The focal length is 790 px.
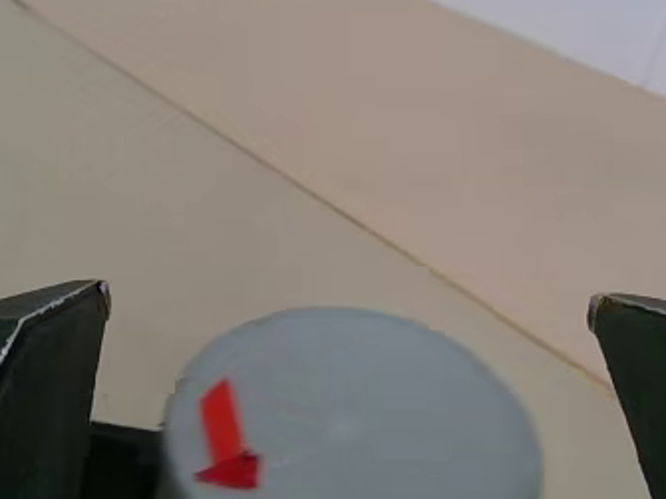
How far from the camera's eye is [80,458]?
9.0 cm

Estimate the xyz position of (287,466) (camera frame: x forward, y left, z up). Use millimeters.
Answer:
(96, 6, -26)

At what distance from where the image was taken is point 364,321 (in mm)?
120

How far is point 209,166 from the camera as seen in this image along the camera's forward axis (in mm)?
443

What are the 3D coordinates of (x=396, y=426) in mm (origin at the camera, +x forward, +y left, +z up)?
(104, -8, -23)

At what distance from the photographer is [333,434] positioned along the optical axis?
0.332ft

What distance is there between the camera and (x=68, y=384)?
0.087 metres

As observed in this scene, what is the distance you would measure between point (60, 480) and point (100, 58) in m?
0.508

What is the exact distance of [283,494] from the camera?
9.3cm

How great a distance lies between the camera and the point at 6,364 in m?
0.070

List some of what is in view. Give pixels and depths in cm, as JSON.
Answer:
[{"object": "lid", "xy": [354, 452], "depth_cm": 10.0}]

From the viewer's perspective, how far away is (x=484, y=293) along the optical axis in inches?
15.23
